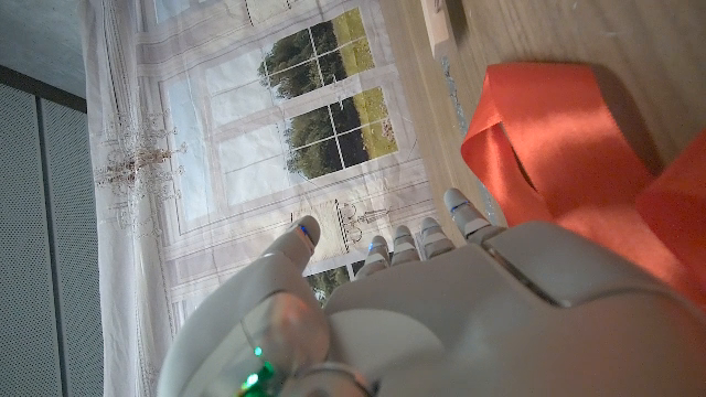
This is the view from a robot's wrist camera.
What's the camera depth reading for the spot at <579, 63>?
Approximately 12.0cm
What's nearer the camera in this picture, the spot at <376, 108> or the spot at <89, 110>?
The spot at <376, 108>
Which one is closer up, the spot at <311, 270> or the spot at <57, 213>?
The spot at <311, 270>
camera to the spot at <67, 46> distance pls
Approximately 100.6cm
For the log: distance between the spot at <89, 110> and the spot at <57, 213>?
Approximately 61.4cm
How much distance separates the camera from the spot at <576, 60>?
Approximately 12.1cm
